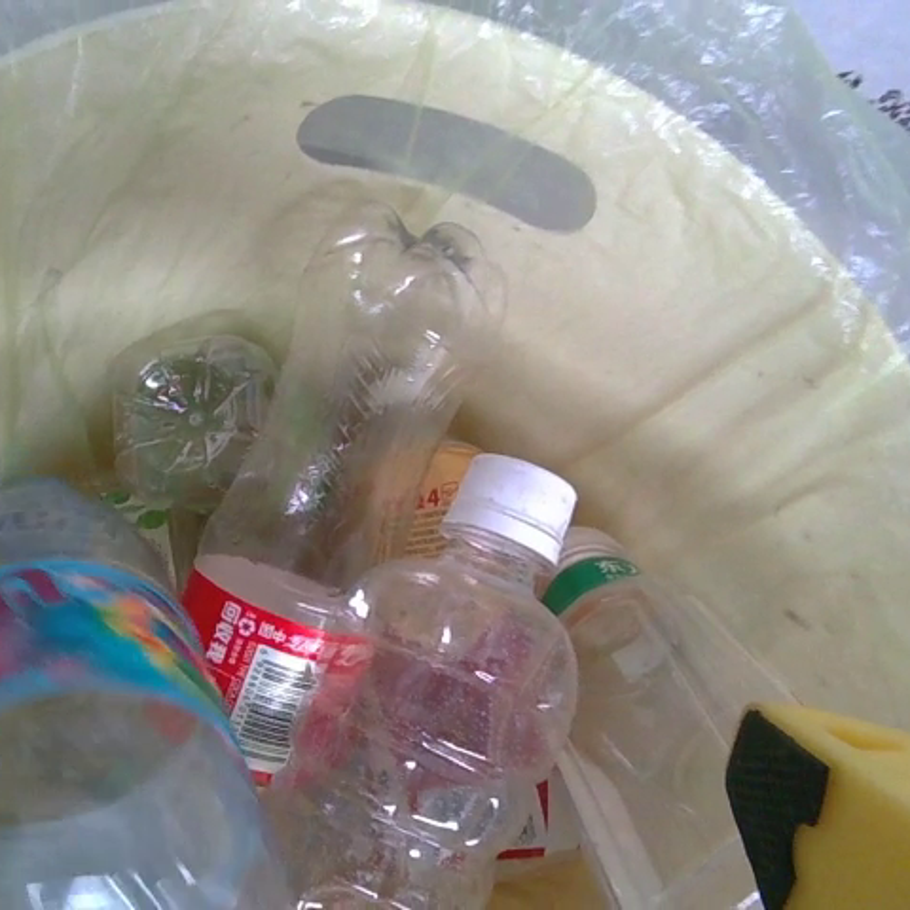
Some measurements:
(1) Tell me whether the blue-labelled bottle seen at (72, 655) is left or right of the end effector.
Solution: Left
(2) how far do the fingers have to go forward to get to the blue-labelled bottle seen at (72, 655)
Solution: 3.6 cm
